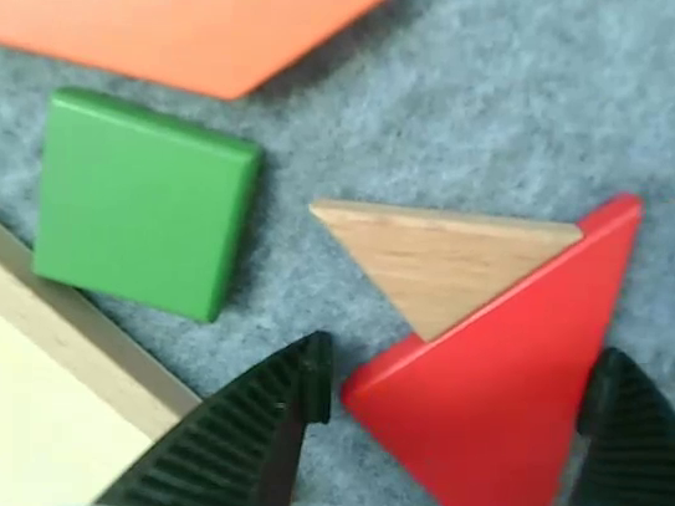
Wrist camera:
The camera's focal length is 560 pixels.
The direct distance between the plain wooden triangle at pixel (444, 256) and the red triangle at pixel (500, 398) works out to 3.4 cm.
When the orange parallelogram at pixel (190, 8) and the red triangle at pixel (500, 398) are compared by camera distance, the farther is the red triangle.
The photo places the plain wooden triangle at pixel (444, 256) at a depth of 10.1 cm.
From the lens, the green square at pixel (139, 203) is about 10.2 cm away.
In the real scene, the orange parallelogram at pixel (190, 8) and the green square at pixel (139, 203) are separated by 3.5 cm, point to point.
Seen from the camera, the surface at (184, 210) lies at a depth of 10.2 cm.
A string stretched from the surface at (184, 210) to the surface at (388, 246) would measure 3.7 cm.
